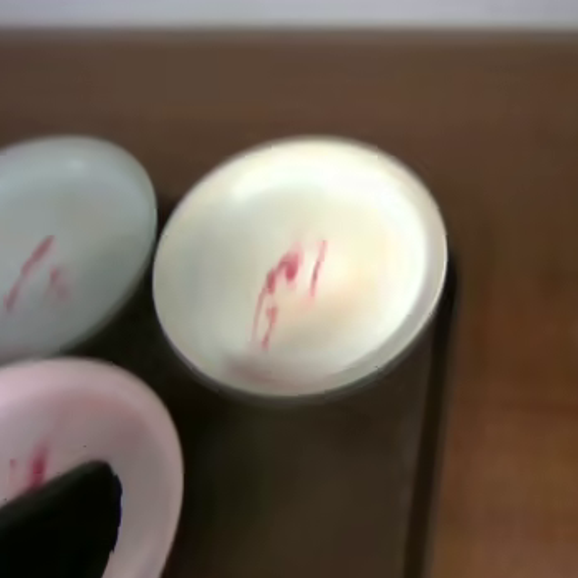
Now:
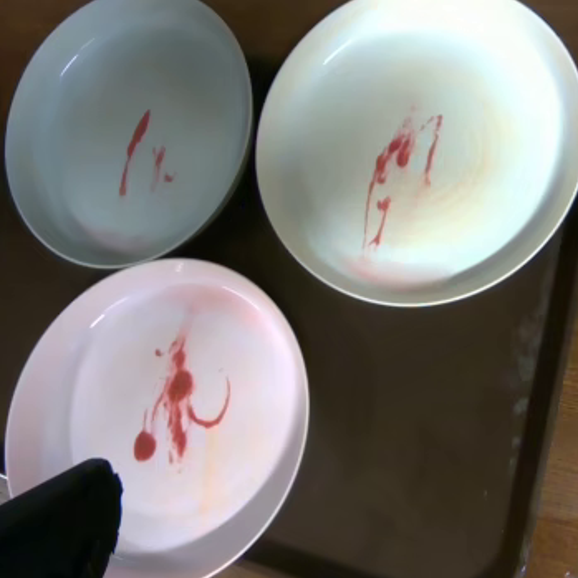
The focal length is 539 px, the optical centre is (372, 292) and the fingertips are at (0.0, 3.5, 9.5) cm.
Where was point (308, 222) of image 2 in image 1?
[199, 327]
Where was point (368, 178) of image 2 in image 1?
[258, 289]
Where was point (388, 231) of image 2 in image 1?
[275, 333]
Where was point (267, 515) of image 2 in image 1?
out of view
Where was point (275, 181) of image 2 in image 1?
[170, 292]
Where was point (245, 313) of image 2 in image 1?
[126, 414]
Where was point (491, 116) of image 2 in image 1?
[368, 241]
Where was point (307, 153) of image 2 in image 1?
[202, 268]
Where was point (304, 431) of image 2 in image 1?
[178, 522]
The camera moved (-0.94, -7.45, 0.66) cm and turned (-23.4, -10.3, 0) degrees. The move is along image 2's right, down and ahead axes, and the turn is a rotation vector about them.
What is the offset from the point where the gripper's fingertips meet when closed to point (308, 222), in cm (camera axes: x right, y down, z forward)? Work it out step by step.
Match in image 1: (199, 327)
Lens distortion: small
With the camera's turn undone = (199, 327) rotated by (23.4, 10.3, 0) degrees = (295, 102)
Parallax in y = 102 - 222 = -120 px
Pixels from centre = 102 - 292 = -190 px
Depth = (focal length · move down - pixels from centre · move ahead) / parallax = (539 · (-7.45) - (-190) · 0.66) / (-120) = (-4015.55 - (-125.4)) / (-120) = -3890.15 / (-120) = 32.4 cm
Right of the camera = (x - centre x) · depth / focal length = (308 - 372) · 32.4 / 539 = -3.8 cm
Down from the camera = (y - centre y) · depth / focal length = (222 - 292) · 32.4 / 539 = -4.2 cm
From the fingertips = (right, down, depth) - fingertips = (-3.8, -4.2, 32.4) - (0.0, 3.5, 9.5) = (-3.8, -7.7, 22.9) cm
Would the fingertips close on that exact spot? no
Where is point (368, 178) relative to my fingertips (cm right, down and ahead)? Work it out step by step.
Match in image 1: (258, 289)
Lens distortion: small
With the camera's turn undone = (258, 289) rotated by (23.4, 10.3, 0) degrees = (352, 57)
Parallax in y = 57 - 178 = -121 px
Pixels from centre = 57 - 292 = -235 px
Depth = (focal length · move down - pixels from centre · move ahead) / parallax = (539 · (-7.45) - (-235) · 0.66) / (-121) = (-4015.55 - (-155.1)) / (-121) = -3860.45 / (-121) = 31.9 cm
Right of the camera = (x - centre x) · depth / focal length = (368 - 372) · 31.9 / 539 = -0.2 cm
Down from the camera = (y - centre y) · depth / focal length = (178 - 292) · 31.9 / 539 = -6.7 cm
From the fingertips = (right, down, depth) - fingertips = (-0.2, -6.7, 31.9) - (0.0, 3.5, 9.5) = (-0.2, -10.2, 22.4) cm
Would the fingertips close on that exact spot? no
